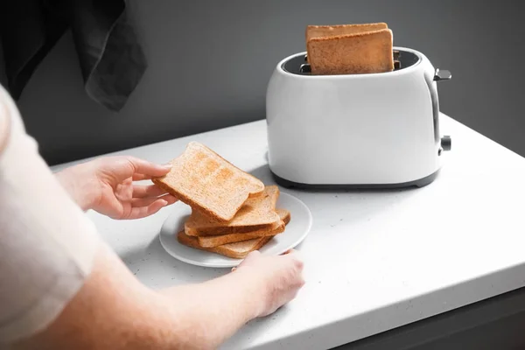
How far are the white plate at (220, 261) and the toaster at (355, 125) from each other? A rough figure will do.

Approximately 28 cm.

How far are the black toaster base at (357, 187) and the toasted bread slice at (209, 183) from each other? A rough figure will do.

Approximately 22 cm.

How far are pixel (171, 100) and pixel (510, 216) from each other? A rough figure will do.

Approximately 63 cm.

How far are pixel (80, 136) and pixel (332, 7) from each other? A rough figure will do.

Approximately 49 cm.

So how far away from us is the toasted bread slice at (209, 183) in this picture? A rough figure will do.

Approximately 117 cm.

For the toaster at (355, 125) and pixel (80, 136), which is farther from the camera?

Pixel (80, 136).

